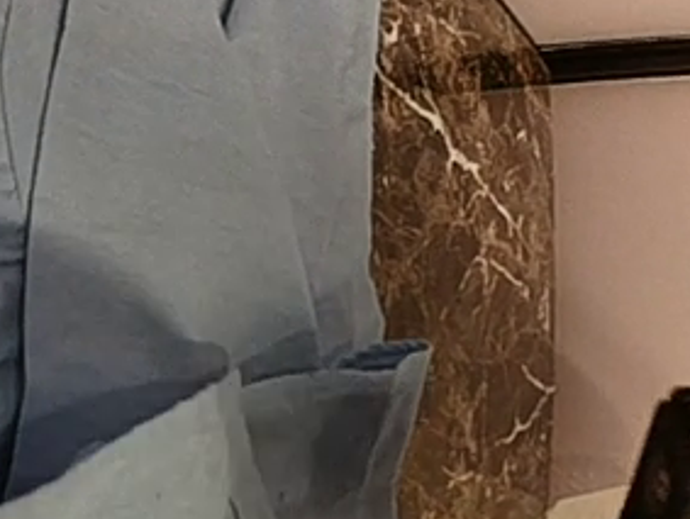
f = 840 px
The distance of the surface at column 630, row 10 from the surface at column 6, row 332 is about 66.8 centimetres.
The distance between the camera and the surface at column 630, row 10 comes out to 70.6 centimetres.
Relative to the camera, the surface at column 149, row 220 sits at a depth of 22.4 centimetres.
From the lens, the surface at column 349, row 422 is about 29.8 centimetres away.
